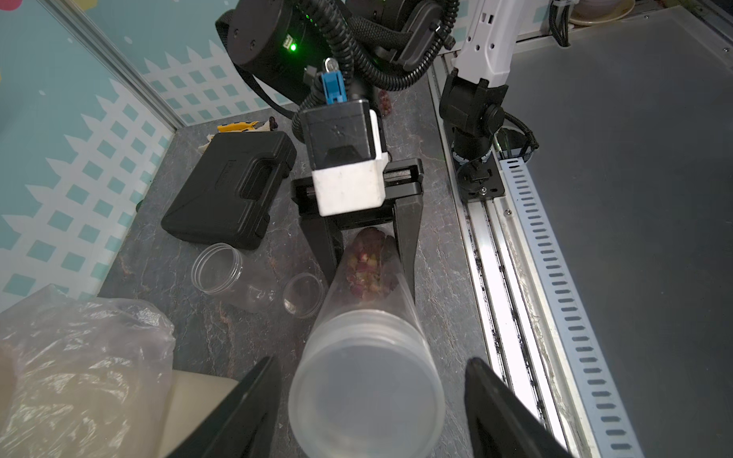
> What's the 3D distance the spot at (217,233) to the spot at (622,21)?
92.9 cm
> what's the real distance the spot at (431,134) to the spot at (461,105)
15.9 cm
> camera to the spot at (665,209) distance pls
36.9 cm
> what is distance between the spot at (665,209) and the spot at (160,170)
101.4 cm
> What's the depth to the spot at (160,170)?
69.1 cm
